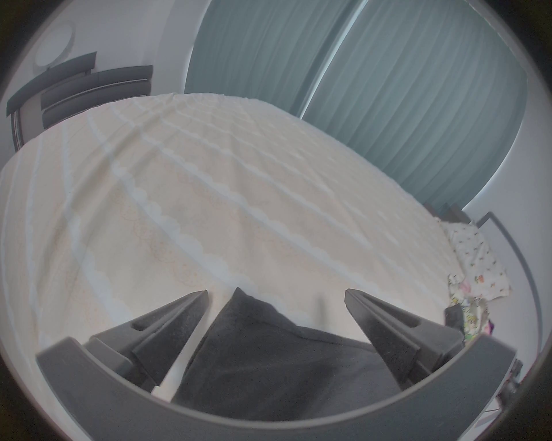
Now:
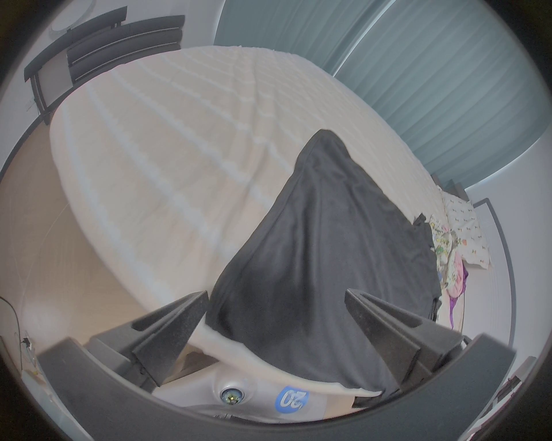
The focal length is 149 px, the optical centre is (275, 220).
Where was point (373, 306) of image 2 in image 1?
on the gripper
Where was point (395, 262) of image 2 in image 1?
out of view
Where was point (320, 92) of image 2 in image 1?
[264, 136]
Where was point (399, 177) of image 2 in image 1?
[406, 254]
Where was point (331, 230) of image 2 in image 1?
out of view
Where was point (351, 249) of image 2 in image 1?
out of view
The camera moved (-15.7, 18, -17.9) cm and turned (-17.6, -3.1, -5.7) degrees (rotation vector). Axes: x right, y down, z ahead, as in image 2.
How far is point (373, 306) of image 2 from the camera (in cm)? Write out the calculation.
Match in image 1: it moves with the camera, so can't triangulate
Depth ≈ 6.0 cm
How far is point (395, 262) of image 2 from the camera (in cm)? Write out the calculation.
Match in image 1: out of view, so can't triangulate
Depth ≈ 24.1 cm
